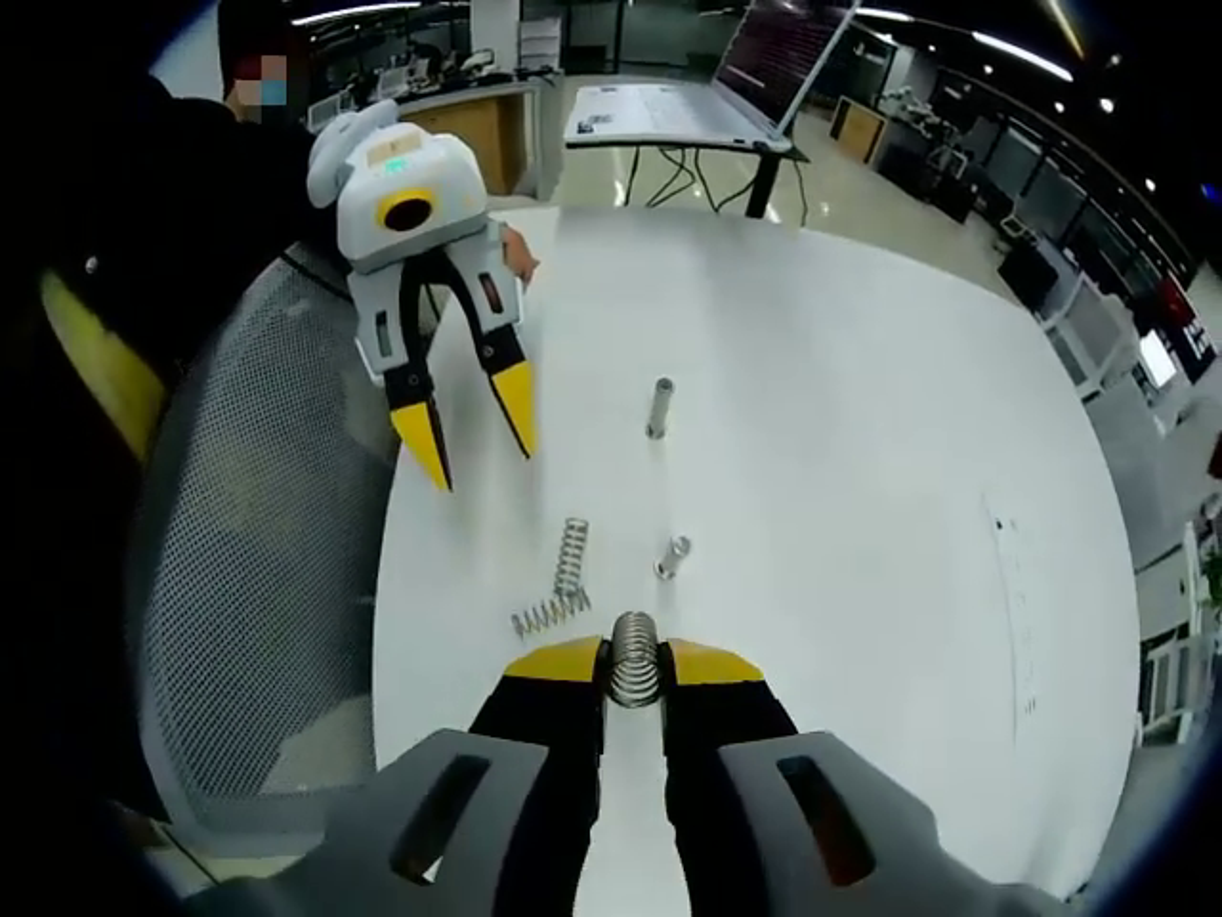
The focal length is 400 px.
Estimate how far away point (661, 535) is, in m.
0.28
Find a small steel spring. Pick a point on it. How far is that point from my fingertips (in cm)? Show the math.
Where the fingertips would meet: at (637, 650), depth: about 12.5 cm
Small steel spring: at (566, 583), depth: about 25.8 cm
Forward = object depth - fingertip depth = 25.8 - 12.5 = 13.3 cm
Right of the fingertips: about -4.4 cm
Down from the fingertips: about 1.7 cm
Total distance = sqrt(forward^2 + right^2 + down^2) = sqrt(13.3^2 + (-4.4)^2 + 1.7^2) = 14.1 cm
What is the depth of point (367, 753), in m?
0.20
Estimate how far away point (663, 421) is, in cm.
29.9
